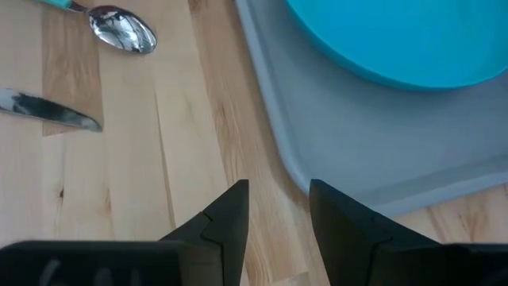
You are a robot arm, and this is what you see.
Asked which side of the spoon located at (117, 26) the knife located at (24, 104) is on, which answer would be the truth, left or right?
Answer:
Left
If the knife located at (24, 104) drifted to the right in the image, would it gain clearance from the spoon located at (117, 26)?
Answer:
No
